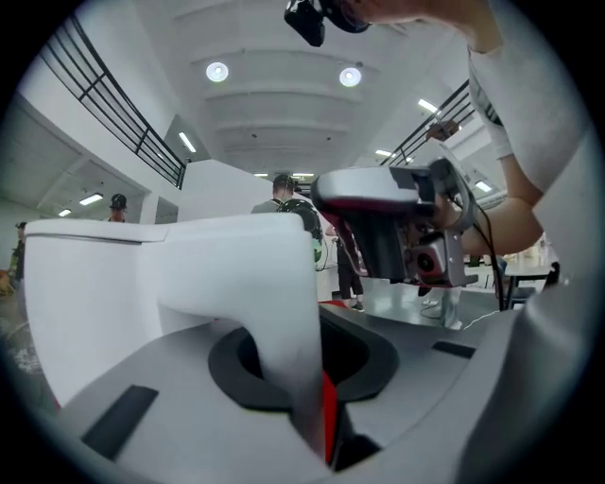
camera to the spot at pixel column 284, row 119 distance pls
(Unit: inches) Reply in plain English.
The distance between the lens and the spot at pixel column 284, row 119 is 141.8 in.
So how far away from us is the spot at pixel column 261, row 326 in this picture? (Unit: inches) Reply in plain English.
The range from the camera to the spot at pixel column 261, row 326 is 2.4 in.
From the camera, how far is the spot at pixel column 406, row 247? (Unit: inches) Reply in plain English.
Looking through the camera, the spot at pixel column 406, row 247 is about 4.8 in away.
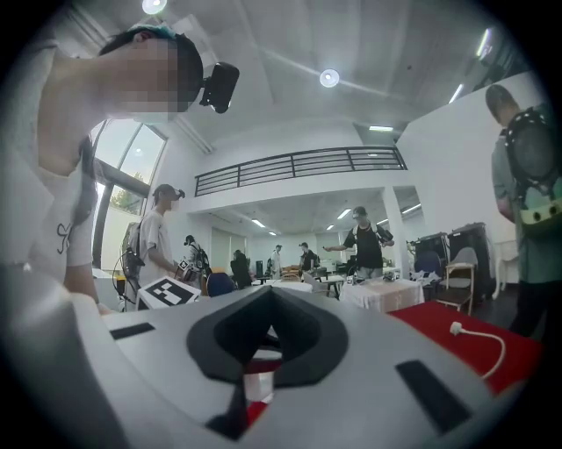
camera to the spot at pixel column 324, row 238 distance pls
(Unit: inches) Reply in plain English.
The distance between the lens and the spot at pixel column 324, row 238 is 206.6 in.
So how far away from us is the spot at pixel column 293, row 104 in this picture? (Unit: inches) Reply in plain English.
The range from the camera to the spot at pixel column 293, row 104 is 120.1 in.
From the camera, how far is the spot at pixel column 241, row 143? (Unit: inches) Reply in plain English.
Looking through the camera, the spot at pixel column 241, row 143 is about 147.0 in away.
